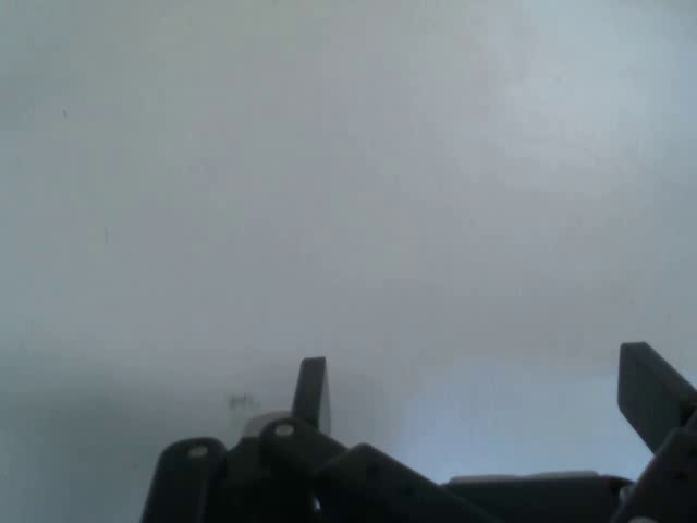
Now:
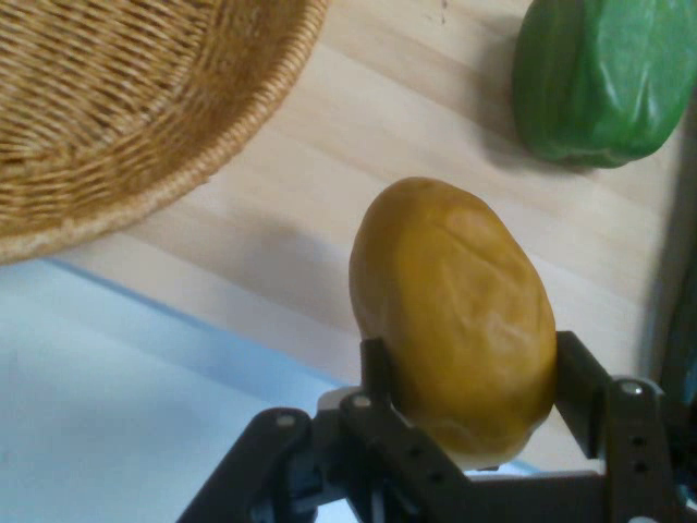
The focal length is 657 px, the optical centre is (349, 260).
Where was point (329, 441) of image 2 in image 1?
moved
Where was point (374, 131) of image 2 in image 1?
out of view
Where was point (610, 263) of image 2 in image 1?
out of view
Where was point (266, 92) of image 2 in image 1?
out of view
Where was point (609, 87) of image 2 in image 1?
out of view
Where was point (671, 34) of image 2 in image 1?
out of view
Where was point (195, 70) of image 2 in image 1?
out of view
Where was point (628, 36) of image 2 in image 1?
out of view
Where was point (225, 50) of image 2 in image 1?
out of view
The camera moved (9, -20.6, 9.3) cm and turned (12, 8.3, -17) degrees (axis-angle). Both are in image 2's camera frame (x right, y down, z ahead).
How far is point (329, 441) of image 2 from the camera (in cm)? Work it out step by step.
In image 1: it moved, so can't triangulate
Estimated depth ≈ 13.4 cm
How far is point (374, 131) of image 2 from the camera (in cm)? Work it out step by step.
In image 1: out of view, so can't triangulate
Estimated depth ≈ 32.4 cm
